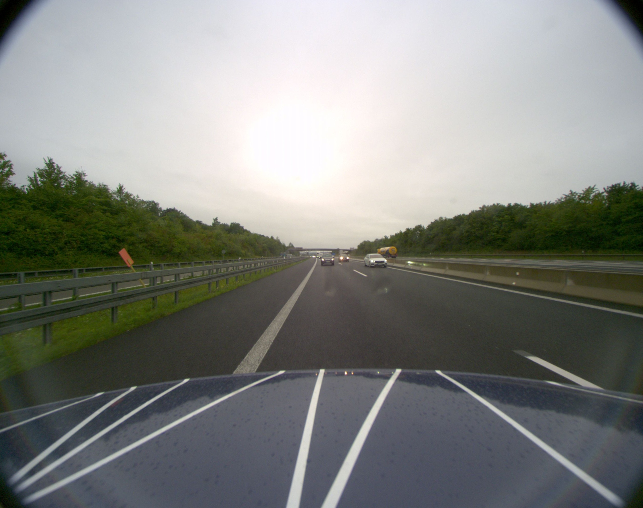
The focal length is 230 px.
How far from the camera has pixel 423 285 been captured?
10998mm

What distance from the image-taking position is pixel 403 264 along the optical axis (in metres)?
22.0

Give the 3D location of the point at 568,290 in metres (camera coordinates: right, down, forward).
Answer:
(7.85, 1.09, 7.20)

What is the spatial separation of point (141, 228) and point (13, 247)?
11.9 metres

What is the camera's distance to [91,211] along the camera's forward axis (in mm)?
23042

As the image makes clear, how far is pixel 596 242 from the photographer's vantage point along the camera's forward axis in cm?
3503

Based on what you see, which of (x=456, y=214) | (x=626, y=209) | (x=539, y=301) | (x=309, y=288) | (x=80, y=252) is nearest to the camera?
(x=539, y=301)

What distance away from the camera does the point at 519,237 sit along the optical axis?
45.9 metres

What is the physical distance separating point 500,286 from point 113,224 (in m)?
33.1

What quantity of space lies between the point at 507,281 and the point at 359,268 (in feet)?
49.9

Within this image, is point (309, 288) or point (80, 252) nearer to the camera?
point (309, 288)

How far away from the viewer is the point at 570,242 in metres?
38.3

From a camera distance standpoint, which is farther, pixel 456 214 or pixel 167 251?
pixel 456 214

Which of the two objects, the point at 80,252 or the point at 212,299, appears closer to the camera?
the point at 212,299

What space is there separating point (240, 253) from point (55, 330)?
60.0 metres

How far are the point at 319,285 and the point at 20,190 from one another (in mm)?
25826

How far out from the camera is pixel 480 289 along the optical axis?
956 cm

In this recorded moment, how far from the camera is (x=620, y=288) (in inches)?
236

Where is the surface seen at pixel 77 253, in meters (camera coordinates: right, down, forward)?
(-22.28, -0.31, 20.53)

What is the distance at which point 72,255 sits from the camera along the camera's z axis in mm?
17994

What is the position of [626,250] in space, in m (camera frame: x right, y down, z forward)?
(42.18, -0.79, 31.38)

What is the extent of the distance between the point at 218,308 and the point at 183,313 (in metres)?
1.00

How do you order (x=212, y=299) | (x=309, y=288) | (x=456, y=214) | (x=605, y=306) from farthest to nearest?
(x=456, y=214), (x=309, y=288), (x=212, y=299), (x=605, y=306)
